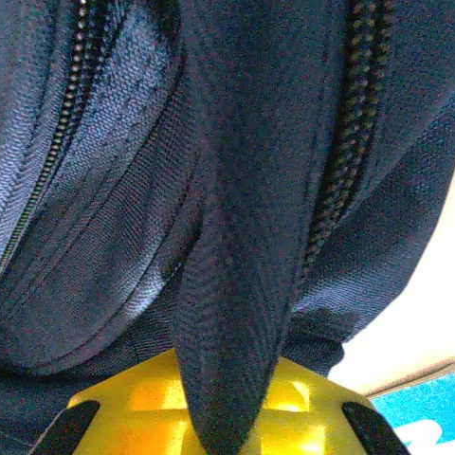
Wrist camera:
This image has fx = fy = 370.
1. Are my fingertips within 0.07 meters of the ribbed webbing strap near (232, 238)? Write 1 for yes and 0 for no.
1
